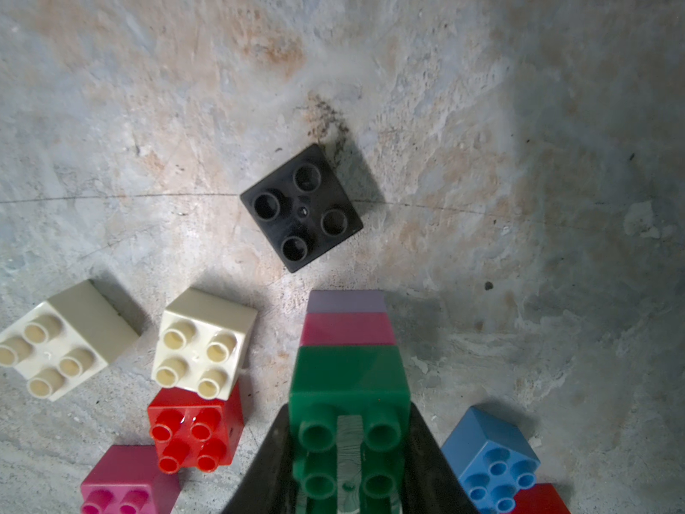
Q1. From the viewpoint of this shot, is the black square studded brick at column 301, row 207 under 3.9 centimetres away?
A1. No

Q2. I'd like the distance from the camera to the red square brick at column 192, row 428.
A2. 11.9 centimetres

Q3. Give me the range from the camera to the green oblong studded plastic brick at column 347, row 378.
A3. 7.8 centimetres

Q4. I need to know: is the pink brick at column 347, row 329 over 5.8 centimetres from the camera?
A4. Yes

Q5. What depth does the camera see the lilac brick at column 346, row 302 at?
A5. 11.7 centimetres

Q6. I'd like the distance from the camera to the cream square brick at column 203, row 340.
A6. 11.1 centimetres

Q7. What's the range from the camera to the blue square brick at column 489, row 458?
A7. 13.1 centimetres

